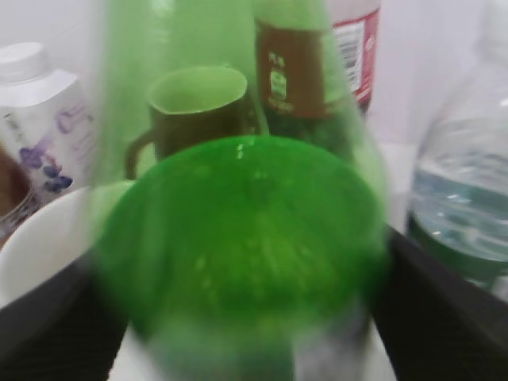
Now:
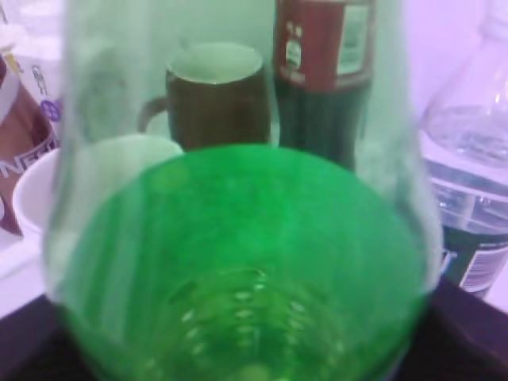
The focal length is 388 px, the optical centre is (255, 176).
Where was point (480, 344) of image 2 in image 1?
on the gripper
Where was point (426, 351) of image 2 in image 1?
on the gripper
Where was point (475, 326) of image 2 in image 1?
on the gripper
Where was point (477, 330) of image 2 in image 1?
on the gripper
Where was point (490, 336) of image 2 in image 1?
on the gripper
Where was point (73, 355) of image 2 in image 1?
on the gripper
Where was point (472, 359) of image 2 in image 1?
on the gripper
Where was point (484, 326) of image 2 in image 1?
on the gripper
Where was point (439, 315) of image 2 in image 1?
on the gripper
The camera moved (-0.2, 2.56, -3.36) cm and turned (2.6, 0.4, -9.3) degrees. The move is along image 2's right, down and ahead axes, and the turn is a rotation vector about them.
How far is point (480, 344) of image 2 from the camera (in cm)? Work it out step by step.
In image 1: it moves with the camera, so can't triangulate
Estimated depth ≈ 6.3 cm
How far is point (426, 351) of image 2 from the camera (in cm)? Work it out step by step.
In image 1: it moves with the camera, so can't triangulate
Estimated depth ≈ 6.3 cm
